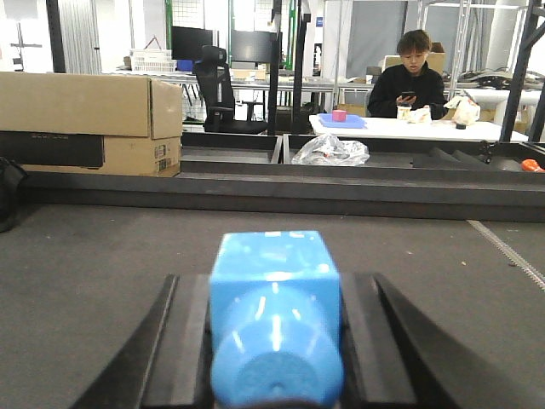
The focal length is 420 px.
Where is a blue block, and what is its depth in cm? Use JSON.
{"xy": [275, 281], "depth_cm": 9.3}
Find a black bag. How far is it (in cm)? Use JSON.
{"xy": [12, 174], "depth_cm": 84.1}
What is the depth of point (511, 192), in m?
0.920
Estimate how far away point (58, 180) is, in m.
0.953
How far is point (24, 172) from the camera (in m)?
0.854
